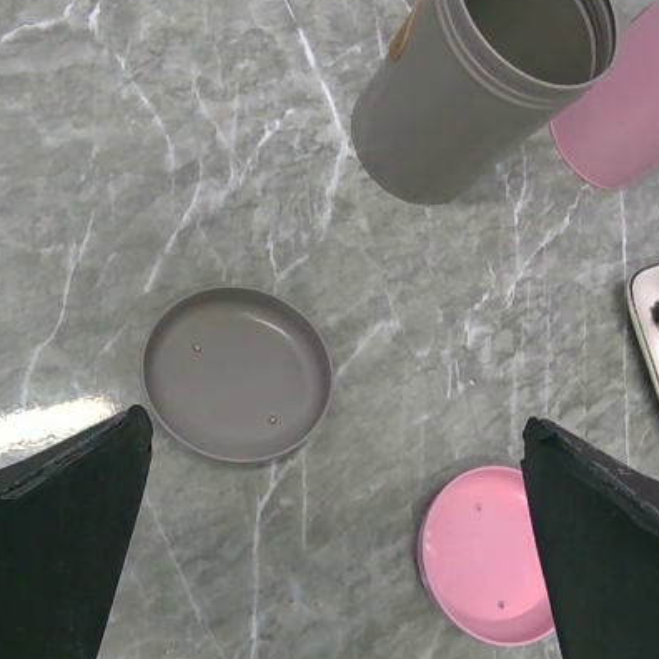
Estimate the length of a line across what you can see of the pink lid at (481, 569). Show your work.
Real size: about 10.8 cm
Edges: (461, 475), (497, 644)
Apparent size = sqrt((497 - 461)^2 + (644 - 475)^2) = 173 px
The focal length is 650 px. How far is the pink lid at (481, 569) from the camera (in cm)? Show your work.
Depth = focal length * real size / apparent size = 650 * 10.8 / 173 = 40.6 cm
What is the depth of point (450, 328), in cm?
47.1
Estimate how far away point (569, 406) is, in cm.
49.5
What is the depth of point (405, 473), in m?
0.438
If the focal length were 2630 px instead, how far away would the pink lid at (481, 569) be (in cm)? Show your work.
Depth = focal length * real size / apparent size = 2630 * 10.8 / 173 = 164.2 cm
